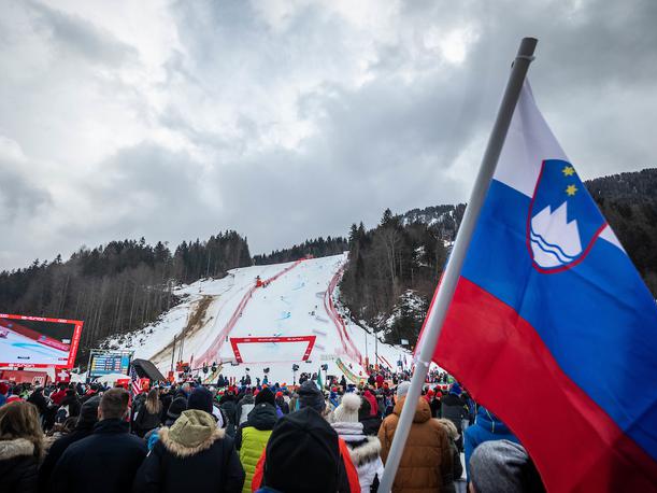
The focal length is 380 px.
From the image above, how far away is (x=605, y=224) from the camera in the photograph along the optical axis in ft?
6.95

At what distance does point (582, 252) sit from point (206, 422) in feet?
8.79

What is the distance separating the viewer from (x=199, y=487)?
2.61m

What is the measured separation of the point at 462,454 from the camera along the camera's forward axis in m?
9.66

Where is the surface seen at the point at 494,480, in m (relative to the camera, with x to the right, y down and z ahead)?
(0.75, 1.06, 1.73)

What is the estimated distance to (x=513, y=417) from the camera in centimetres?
208

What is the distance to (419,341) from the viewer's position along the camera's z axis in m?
2.26

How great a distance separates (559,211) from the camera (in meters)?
2.23

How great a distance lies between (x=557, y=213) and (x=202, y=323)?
182 ft

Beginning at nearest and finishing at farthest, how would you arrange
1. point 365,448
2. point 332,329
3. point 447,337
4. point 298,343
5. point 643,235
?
point 447,337 < point 365,448 < point 298,343 < point 332,329 < point 643,235

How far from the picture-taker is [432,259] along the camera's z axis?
6034cm

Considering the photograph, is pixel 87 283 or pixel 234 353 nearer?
pixel 234 353

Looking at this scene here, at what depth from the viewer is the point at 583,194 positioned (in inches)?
84.7

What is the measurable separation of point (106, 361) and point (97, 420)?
21.8m

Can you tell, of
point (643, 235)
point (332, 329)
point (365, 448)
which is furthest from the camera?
point (643, 235)

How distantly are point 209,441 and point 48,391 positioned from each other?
1748 centimetres

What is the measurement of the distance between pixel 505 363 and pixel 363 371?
2862 cm

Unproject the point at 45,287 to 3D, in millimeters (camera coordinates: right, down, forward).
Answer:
(-59080, 8712, 77098)

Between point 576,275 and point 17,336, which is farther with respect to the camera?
point 17,336

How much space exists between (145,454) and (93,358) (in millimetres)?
21340

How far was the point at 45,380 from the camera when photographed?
2338cm

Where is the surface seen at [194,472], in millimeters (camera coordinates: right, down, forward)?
(-942, 1579, 2616)

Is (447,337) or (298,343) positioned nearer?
(447,337)
